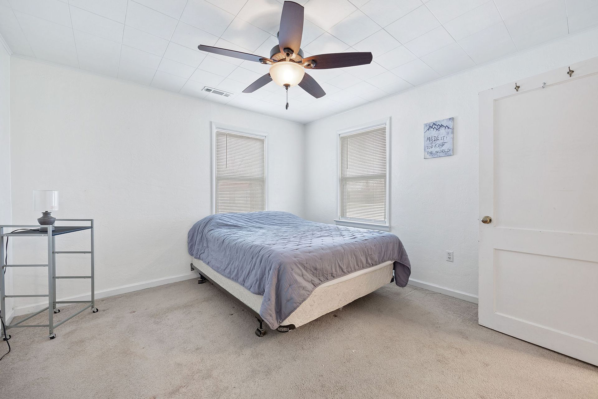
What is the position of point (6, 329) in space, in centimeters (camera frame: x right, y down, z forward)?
(-234, 104, 199)

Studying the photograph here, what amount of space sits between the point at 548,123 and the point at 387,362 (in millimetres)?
2122

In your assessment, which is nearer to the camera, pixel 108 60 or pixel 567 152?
pixel 567 152

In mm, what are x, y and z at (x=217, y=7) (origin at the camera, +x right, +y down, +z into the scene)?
(-581, -1368, 1782)

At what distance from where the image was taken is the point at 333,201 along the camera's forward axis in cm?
422

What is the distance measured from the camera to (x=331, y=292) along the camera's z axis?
2139 millimetres

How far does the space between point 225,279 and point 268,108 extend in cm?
260

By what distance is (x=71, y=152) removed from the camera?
2641mm

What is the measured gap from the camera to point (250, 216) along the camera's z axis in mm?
3592

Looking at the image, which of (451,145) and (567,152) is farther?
(451,145)

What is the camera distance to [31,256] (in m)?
2.46

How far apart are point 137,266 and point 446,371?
3249mm

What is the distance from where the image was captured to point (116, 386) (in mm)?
1499

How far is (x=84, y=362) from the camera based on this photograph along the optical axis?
1716 mm

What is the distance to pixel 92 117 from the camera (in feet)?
9.04

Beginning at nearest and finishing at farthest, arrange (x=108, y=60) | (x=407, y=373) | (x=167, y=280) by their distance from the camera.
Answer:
1. (x=407, y=373)
2. (x=108, y=60)
3. (x=167, y=280)

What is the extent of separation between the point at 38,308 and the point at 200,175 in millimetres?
2125

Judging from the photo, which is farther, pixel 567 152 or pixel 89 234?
pixel 89 234

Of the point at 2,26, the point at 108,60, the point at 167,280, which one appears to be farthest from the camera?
the point at 167,280

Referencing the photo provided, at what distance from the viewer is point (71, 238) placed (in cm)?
266

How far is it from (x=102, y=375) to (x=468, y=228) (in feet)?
11.1

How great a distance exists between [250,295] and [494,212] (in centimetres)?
217

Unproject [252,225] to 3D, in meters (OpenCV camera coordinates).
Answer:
(-0.62, 0.34, 3.30)
